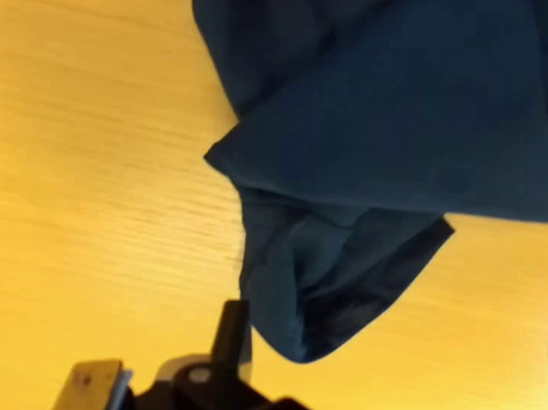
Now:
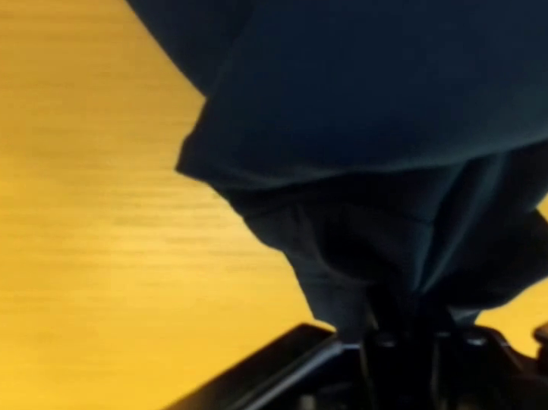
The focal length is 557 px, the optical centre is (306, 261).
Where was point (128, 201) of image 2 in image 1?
[168, 250]
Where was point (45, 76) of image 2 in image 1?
[136, 163]
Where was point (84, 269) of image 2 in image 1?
[123, 288]
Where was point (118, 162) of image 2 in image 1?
[169, 224]
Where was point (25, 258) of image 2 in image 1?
[84, 272]
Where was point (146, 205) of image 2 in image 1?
[180, 255]
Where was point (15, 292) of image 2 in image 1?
[68, 293]
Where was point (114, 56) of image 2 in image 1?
[186, 161]
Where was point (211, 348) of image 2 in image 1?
hidden
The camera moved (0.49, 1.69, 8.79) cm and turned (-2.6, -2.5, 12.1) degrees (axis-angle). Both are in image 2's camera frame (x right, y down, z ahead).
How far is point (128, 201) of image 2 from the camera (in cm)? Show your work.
In image 1: (168, 250)
Lens distortion: small
Without the rotation = (168, 250) rotated by (2.6, 2.5, -12.1) degrees = (191, 251)
Disparity in x = 191 - 128 = 63 px
Pixels from centre = 191 - 306 = -115 px
Depth = (focal length * move right - pixels from centre * move ahead) / disparity = (557 * 0.49 - (-115) * 8.79) / 63 = (272.93 - (-1010.85)) / 63 = 1283.78 / 63 = 20.4 cm
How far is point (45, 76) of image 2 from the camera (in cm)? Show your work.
In image 1: (136, 163)
Lens distortion: small
Without the rotation = (136, 163) rotated by (2.6, 2.5, -12.1) degrees = (142, 174)
Disparity in y = 174 - 76 = 98 px
Pixels from centre = 174 - 261 = -87 px
Depth = (focal length * move down - pixels from centre * move ahead) / disparity = (557 * 1.69 - (-87) * 8.79) / 98 = (941.33 - (-764.73)) / 98 = 1706.06 / 98 = 17.4 cm
